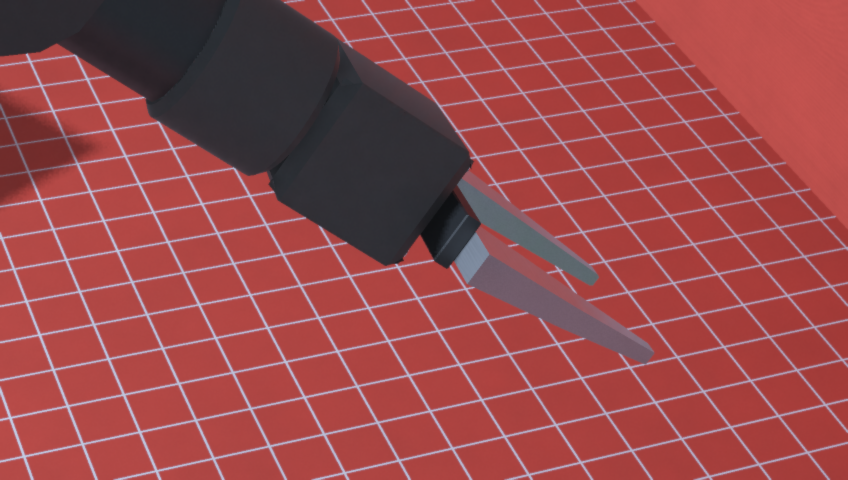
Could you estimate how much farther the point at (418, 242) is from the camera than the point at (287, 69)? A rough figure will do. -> Around 17 in.
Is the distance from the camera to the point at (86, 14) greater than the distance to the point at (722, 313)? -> No.
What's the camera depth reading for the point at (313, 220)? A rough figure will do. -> Around 25 in.
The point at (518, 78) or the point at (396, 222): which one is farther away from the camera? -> The point at (518, 78).
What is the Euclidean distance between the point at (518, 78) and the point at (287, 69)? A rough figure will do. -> Around 23 in.
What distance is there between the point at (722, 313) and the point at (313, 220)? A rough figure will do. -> Around 17 in.
